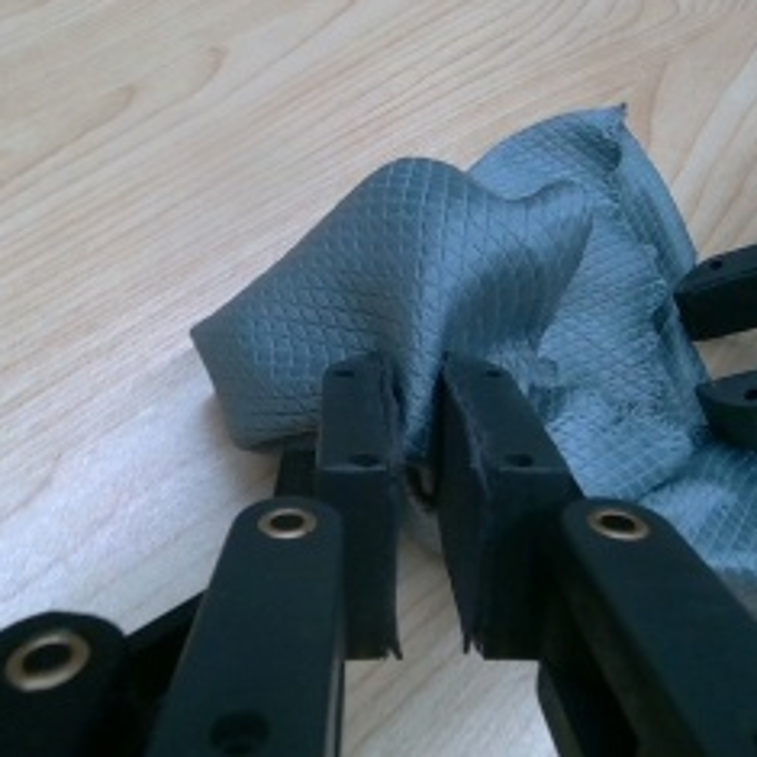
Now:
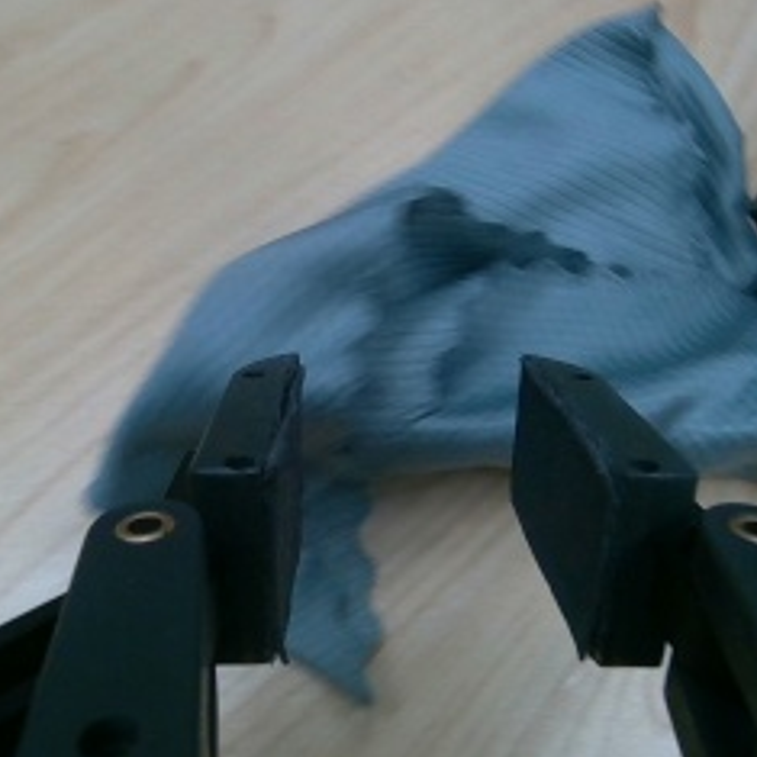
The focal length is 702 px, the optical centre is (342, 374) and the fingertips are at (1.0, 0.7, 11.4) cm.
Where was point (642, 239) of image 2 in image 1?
[602, 360]
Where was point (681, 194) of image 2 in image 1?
[642, 321]
